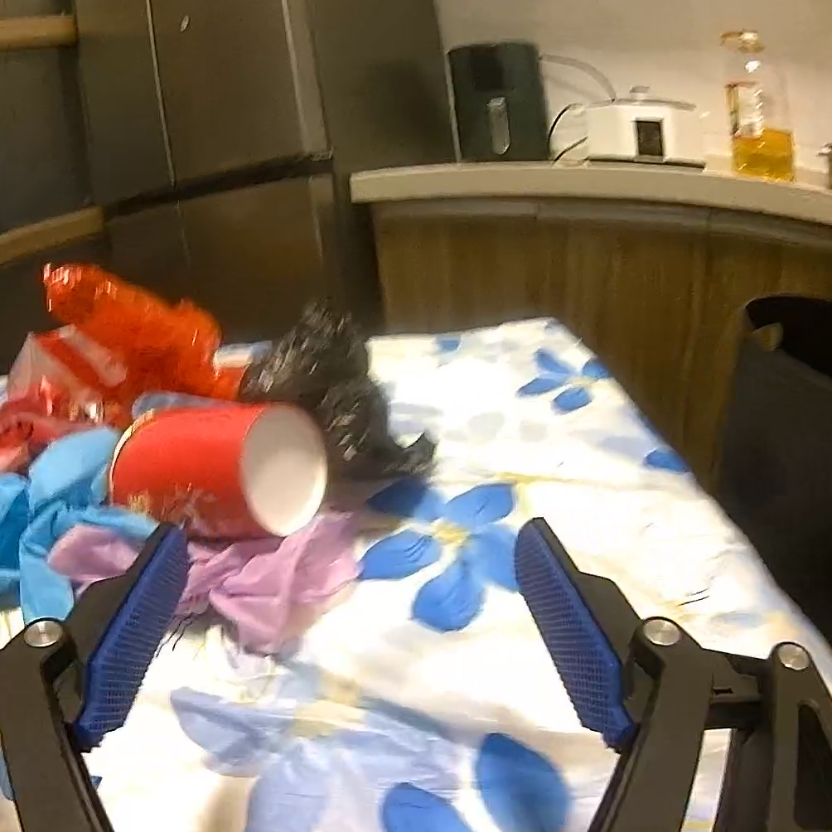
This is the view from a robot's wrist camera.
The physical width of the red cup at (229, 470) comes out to 2.1 inches.
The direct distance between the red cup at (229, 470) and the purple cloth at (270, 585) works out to 1.8 inches.
